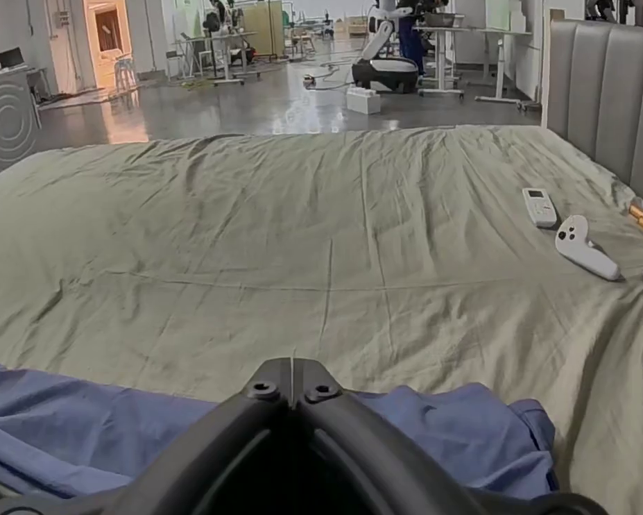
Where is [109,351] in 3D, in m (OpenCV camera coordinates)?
(-0.261, 0.126, 0.440)

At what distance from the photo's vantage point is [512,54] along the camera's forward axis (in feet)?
12.121

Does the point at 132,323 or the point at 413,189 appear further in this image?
the point at 413,189

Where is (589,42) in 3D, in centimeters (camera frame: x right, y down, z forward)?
(69.1, -50.1, 73.9)

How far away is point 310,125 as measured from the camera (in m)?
3.117

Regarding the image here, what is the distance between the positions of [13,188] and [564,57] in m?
1.697

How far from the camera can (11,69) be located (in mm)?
2052

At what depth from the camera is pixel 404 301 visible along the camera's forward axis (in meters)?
0.512

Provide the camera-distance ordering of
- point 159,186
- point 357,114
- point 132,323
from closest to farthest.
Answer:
point 132,323
point 159,186
point 357,114

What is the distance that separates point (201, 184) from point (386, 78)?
11.494ft

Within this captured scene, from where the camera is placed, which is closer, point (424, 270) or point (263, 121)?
point (424, 270)

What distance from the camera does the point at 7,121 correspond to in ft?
6.954

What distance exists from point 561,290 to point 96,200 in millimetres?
954

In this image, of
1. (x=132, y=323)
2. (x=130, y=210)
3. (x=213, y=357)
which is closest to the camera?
(x=213, y=357)

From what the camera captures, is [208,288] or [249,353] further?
[208,288]

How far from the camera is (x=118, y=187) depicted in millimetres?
890

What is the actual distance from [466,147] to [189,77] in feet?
20.984

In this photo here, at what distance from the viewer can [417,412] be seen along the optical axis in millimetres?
341

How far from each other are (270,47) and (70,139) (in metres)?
4.352

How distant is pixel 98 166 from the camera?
1052 millimetres

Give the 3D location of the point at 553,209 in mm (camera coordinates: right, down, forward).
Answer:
(424, -73, 639)

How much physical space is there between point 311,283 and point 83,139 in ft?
13.262

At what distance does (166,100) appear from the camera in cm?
475.7
